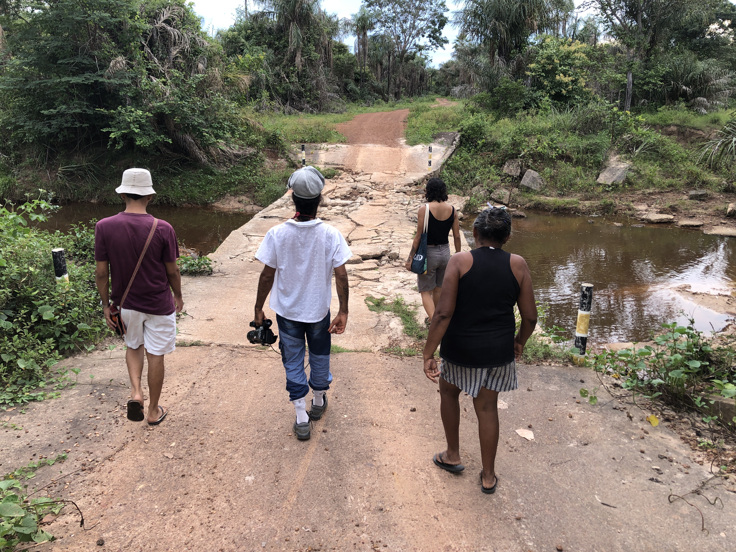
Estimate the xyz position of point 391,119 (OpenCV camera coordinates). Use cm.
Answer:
(106, -721, 2166)

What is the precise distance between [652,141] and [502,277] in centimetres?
1473

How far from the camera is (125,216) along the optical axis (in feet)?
9.73

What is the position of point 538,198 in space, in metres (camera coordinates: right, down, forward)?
(4.88, -2.23, 13.50)

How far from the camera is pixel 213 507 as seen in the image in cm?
256

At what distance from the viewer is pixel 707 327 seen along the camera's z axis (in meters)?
6.19

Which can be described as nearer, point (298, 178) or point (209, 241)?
point (298, 178)

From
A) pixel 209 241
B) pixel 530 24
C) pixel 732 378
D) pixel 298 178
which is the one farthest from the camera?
pixel 530 24

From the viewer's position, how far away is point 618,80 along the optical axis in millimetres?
16703

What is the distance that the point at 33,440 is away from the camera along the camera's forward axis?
306 cm

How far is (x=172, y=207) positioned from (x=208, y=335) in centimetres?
1092

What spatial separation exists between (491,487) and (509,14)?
2018 cm

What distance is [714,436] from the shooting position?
321cm

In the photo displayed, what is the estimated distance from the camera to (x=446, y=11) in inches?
1334

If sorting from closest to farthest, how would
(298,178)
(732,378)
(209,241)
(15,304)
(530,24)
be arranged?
1. (298,178)
2. (732,378)
3. (15,304)
4. (209,241)
5. (530,24)

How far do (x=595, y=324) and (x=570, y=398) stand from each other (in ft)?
10.2

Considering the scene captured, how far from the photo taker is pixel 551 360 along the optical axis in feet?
14.5

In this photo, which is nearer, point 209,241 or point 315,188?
point 315,188

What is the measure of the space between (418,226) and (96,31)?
43.7 ft

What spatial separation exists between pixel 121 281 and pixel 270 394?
1.41 m

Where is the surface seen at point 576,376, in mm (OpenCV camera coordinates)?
(1821, 877, 4117)

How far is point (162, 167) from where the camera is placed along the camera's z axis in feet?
49.1

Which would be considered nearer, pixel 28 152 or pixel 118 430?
pixel 118 430
